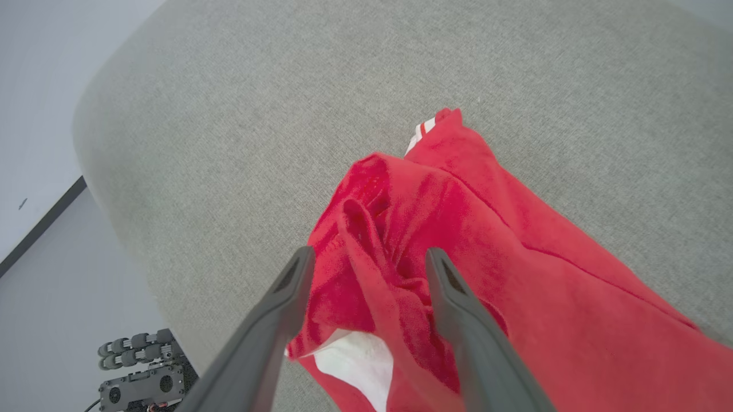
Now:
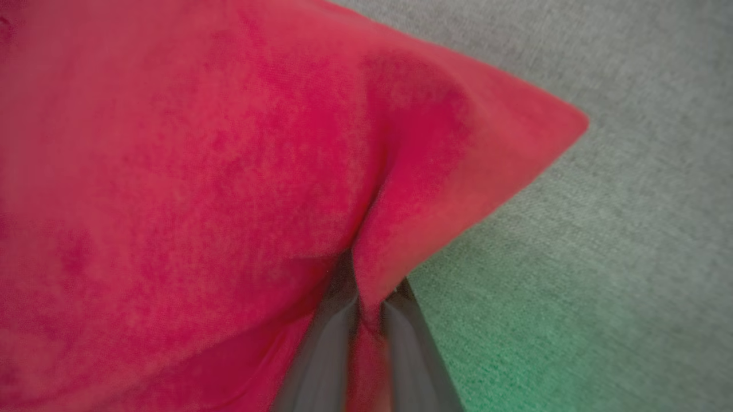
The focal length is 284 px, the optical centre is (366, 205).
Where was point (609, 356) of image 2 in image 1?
out of view
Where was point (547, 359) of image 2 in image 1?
out of view
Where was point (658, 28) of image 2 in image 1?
out of view
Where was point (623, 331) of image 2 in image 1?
out of view
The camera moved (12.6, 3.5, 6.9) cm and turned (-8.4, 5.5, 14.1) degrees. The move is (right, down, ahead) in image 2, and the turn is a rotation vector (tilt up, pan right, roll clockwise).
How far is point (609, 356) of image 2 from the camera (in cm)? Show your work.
In image 1: out of view, so can't triangulate
Depth ≈ 8.0 cm
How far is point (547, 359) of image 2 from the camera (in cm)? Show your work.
In image 1: out of view, so can't triangulate
Depth ≈ 8.2 cm
